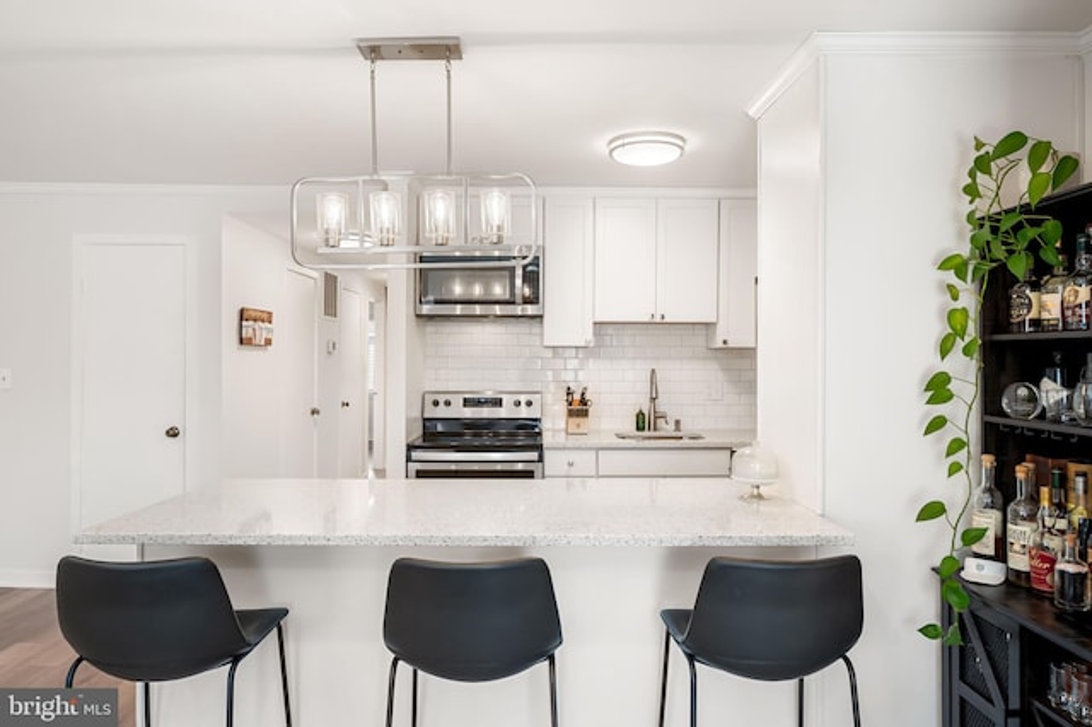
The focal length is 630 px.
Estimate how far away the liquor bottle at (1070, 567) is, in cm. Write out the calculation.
Edge pixels: (1072, 533), (1072, 612)
Actual size ≈ 19.9 cm
Apparent size = 612 − 533 = 79 px
Depth = focal length × actual size ÷ apparent size = 630 × 19.9 ÷ 79 = 158.7 cm
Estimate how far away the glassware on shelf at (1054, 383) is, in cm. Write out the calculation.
Edge pixels: (1052, 353), (1060, 422)
Actual size ≈ 19.2 cm
Apparent size = √((1060 − 1052)² + (422 − 353)²) = 69 px
Depth = focal length × actual size ÷ apparent size = 630 × 19.2 ÷ 69 = 175.3 cm
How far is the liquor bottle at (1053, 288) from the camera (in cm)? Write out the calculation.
Edge pixels: (1060, 254), (1053, 331)
Actual size ≈ 21.3 cm
Apparent size = √((1060 − 1053)² + (331 − 254)²) = 77 px
Depth = focal length × actual size ÷ apparent size = 630 × 21.3 ÷ 77 = 174.3 cm
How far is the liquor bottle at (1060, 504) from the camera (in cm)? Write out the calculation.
Edge pixels: (1057, 467), (1062, 533)
Actual size ≈ 17.5 cm
Apparent size = √((1062 − 1057)² + (533 − 467)²) = 66 px
Depth = focal length × actual size ÷ apparent size = 630 × 17.5 ÷ 66 = 167.0 cm
